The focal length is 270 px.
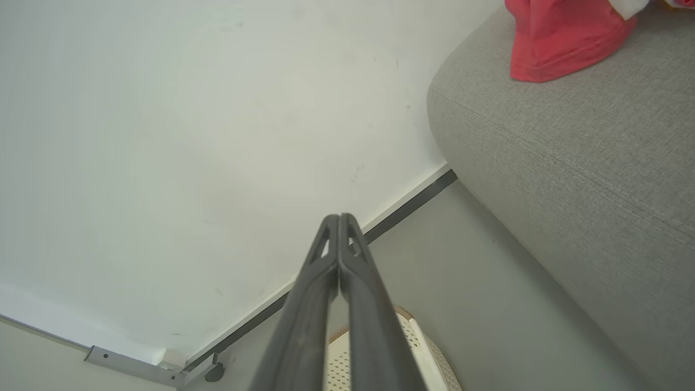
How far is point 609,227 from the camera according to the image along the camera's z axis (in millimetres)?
186

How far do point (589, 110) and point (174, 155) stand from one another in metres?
0.666

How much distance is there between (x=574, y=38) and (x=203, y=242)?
773 mm

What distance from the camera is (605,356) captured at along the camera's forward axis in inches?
13.13

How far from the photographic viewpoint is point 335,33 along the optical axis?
0.510 meters

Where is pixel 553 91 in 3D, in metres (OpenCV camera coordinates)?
(0.189, -0.095, 0.247)

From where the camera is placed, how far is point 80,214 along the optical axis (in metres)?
0.605

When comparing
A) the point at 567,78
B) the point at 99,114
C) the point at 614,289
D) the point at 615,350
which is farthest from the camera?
the point at 99,114

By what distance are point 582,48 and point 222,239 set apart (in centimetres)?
74.0

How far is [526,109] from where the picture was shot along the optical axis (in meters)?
0.267

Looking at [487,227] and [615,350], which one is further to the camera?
[487,227]

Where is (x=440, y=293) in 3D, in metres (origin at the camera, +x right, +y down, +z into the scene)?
(0.196, 0.206, 0.552)

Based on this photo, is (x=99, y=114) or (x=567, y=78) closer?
(x=567, y=78)

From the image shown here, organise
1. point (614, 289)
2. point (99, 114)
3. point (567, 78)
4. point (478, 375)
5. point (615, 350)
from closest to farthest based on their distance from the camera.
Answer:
point (614, 289) → point (567, 78) → point (615, 350) → point (478, 375) → point (99, 114)

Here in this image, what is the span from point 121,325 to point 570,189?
112.6 cm

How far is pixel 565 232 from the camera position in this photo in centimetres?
22.8

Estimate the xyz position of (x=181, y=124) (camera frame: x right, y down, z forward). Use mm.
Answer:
(-331, -141, 548)

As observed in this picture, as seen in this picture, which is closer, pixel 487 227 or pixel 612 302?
pixel 612 302

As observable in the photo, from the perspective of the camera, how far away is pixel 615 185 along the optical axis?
0.599 feet

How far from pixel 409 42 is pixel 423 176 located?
30.0 cm

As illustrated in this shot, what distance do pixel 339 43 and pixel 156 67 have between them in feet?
1.095

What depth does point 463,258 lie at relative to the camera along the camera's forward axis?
1.855 ft

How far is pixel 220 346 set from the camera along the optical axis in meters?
0.893
